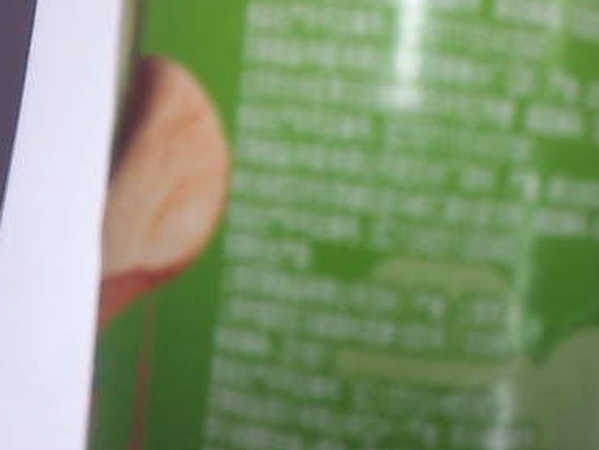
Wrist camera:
What's the depth to point (x=491, y=88)?
Options: 0.015 m | 0.027 m | 0.048 m | 0.086 m
Answer: 0.048 m
Point (x=80, y=254) — depth?
Options: 0.186 m | 0.127 m | 0.398 m | 0.272 m
Answer: 0.272 m
depth of point (x=33, y=348)
Options: 0.150 m | 0.082 m | 0.274 m
Answer: 0.274 m
Which is more close to camera, point (x=358, y=366) or point (x=2, y=76)?
Options: point (x=2, y=76) | point (x=358, y=366)
Answer: point (x=358, y=366)
